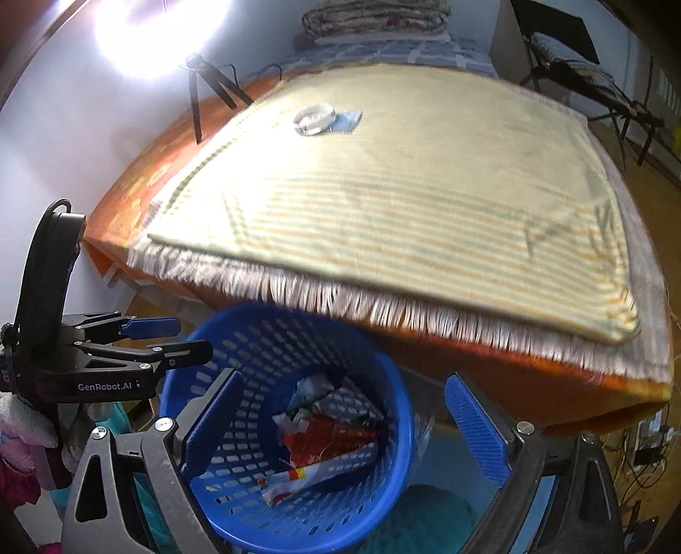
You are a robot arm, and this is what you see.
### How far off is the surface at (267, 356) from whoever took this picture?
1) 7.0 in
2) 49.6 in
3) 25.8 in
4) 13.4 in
4

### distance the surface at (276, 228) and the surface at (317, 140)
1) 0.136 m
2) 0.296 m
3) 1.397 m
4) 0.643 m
1

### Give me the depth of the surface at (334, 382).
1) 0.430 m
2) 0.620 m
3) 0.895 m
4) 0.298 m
1

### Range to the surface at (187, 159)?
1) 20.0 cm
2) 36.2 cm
2

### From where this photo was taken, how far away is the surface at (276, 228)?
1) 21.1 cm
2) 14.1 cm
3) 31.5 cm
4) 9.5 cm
1

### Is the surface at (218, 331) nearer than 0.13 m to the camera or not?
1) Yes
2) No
2

